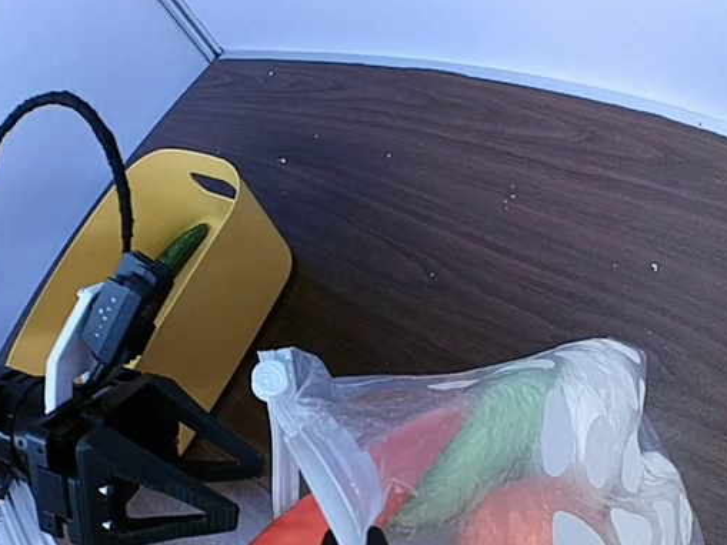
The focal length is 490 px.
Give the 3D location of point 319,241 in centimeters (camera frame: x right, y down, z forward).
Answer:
(-4.3, -3.0, 46.8)

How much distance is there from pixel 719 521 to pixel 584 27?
0.422 metres

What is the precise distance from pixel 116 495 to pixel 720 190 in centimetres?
47.3

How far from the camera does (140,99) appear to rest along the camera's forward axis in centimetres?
79.0

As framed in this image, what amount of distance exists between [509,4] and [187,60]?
0.652m

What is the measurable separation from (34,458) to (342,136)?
0.450 metres

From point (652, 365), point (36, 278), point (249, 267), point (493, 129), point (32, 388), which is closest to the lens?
point (32, 388)

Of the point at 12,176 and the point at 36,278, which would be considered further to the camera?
the point at 36,278

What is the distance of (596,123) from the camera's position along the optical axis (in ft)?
1.340

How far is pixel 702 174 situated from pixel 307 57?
0.543 m

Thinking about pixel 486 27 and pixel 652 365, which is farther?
pixel 486 27

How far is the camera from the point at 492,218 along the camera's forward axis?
1.325 ft

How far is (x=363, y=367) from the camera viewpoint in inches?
15.06

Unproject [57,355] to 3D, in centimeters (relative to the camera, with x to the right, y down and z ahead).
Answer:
(-14.8, 3.9, 20.0)

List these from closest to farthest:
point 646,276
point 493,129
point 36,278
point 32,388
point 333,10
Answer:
point 32,388 → point 646,276 → point 493,129 → point 333,10 → point 36,278

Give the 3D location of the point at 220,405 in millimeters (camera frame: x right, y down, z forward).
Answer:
(-131, 122, 419)

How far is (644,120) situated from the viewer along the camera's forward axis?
0.389m

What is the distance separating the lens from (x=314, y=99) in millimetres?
596

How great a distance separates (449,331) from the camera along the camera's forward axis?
370mm

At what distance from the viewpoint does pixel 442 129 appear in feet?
1.577

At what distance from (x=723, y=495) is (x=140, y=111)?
967mm

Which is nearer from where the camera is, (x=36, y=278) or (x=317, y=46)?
(x=317, y=46)

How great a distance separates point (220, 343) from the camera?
39.2 centimetres
